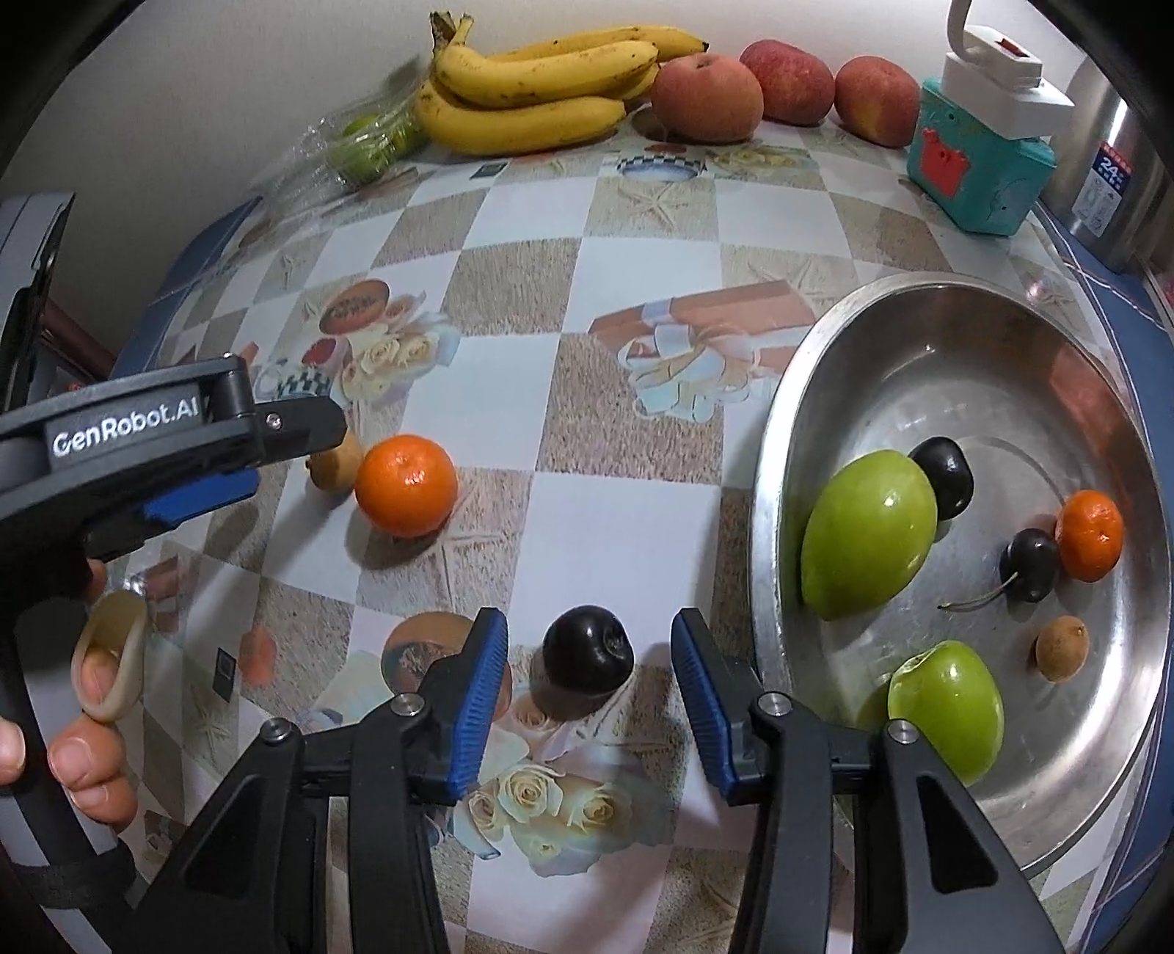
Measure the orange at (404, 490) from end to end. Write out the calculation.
True size ≈ 3.6 cm
Endpoints: (383, 533), (430, 439)
Size in the image = √((430 - 383)² + (533 - 439)²) = 105 px
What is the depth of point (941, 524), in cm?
12.6
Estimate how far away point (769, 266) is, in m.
0.170
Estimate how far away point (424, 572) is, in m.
0.158
